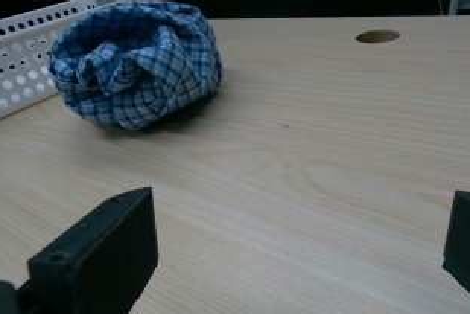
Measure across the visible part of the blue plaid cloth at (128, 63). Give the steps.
Physical size ~ 13.1 cm
Edge pixels: (63, 97), (208, 22)
Size in the image = sqrt((208 - 63)**2 + (97 - 22)**2) = 163 px
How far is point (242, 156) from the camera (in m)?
0.231
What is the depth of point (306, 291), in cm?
14.1
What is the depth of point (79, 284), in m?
0.057
